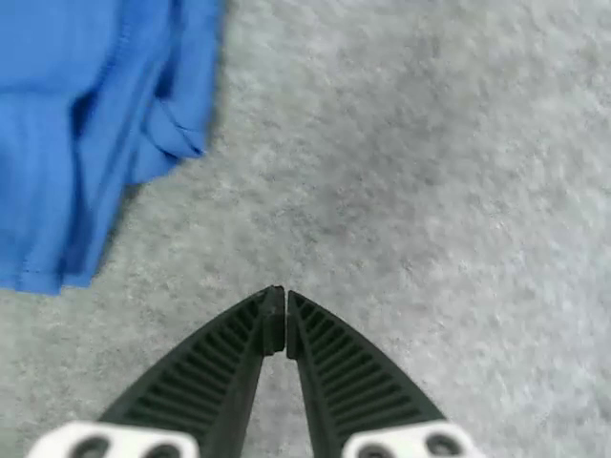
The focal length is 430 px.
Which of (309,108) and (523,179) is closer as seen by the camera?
(309,108)

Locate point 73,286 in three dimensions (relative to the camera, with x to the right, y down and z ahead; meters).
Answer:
(-0.102, 0.024, 0.182)

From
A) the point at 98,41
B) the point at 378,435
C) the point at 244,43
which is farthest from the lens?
the point at 244,43

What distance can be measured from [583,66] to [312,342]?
0.681 feet

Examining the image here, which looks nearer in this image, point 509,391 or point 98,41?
point 98,41

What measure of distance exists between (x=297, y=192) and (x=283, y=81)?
49mm

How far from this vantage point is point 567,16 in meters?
0.214

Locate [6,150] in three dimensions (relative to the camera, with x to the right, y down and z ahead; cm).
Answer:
(-11.3, -2.9, 15.7)

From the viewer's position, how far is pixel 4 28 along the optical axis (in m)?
0.149

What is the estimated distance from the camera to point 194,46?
168 millimetres

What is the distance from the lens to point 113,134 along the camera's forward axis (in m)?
0.161

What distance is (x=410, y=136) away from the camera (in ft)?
0.674

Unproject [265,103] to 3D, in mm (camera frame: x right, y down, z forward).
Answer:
(-22, -56, 191)

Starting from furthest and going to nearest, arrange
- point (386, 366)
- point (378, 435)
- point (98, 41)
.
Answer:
point (98, 41)
point (386, 366)
point (378, 435)

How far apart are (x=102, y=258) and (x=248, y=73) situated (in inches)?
3.99

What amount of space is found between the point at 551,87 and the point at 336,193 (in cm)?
12.2

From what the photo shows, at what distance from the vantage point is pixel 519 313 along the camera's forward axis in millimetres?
230

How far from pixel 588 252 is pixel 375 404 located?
0.202 metres

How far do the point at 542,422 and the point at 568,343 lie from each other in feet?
0.154

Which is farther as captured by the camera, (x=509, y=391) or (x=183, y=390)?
(x=509, y=391)

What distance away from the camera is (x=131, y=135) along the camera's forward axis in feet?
0.535

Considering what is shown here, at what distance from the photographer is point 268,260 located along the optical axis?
0.199 m

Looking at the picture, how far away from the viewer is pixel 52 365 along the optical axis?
18.6cm
